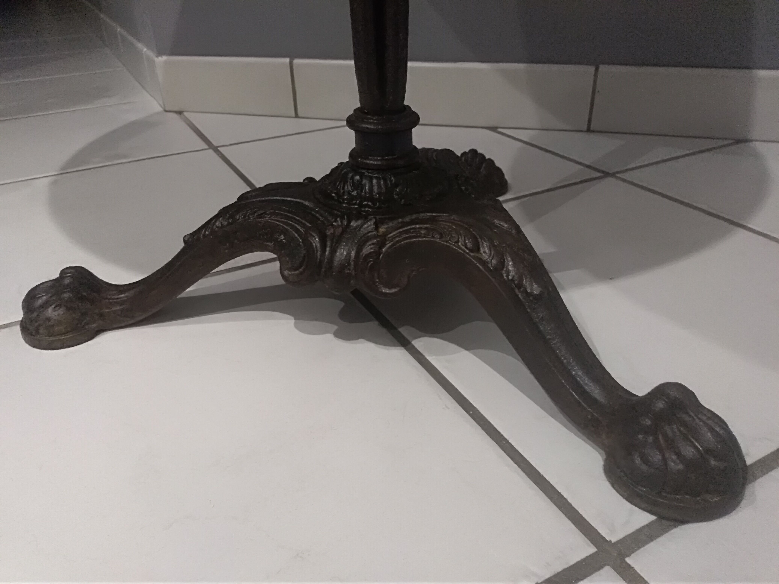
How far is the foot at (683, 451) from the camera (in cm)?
27.8
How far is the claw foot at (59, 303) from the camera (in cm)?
40.1
